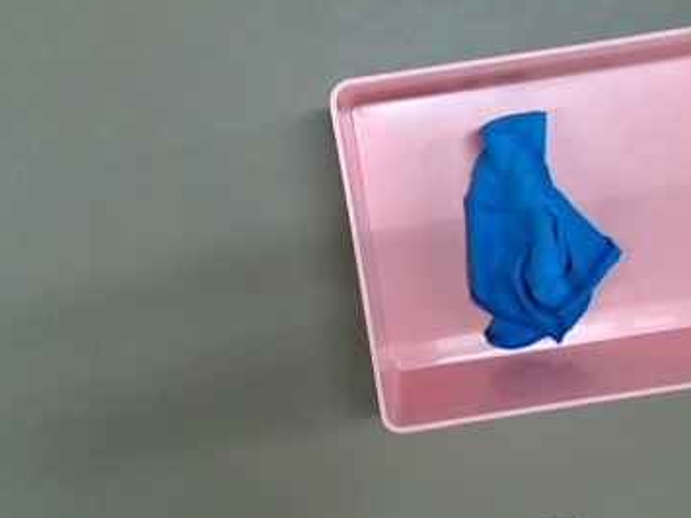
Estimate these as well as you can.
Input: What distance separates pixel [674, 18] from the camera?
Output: 55.6 cm
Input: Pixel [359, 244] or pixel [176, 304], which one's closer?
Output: Pixel [359, 244]
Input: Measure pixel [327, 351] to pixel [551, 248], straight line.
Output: 19.7 cm
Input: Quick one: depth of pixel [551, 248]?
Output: 54.6 cm
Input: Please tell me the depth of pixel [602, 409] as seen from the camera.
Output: 61.5 cm
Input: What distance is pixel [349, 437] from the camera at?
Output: 62.7 cm
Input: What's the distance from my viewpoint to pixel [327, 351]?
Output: 61.4 cm
